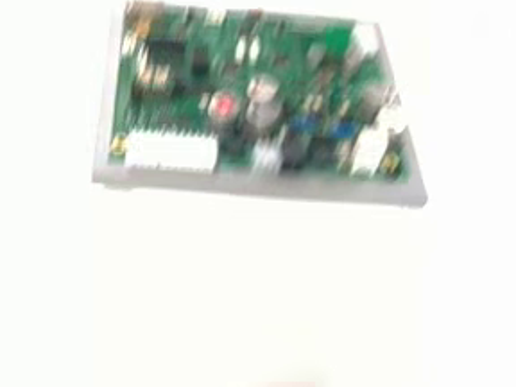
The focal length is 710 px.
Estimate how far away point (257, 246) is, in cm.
55.6
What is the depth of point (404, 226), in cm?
58.0
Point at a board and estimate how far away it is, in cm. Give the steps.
Pixel: (172, 94)
Edges: (106, 90), (402, 112)
Size in the image = √((402 − 106)² + (112 − 90)²) = 297 px
Actual size ≈ 18.5 cm
Depth = focal length × actual size ÷ size in the image = 710 × 18.5 ÷ 297 = 44.2 cm
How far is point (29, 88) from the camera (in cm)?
64.8
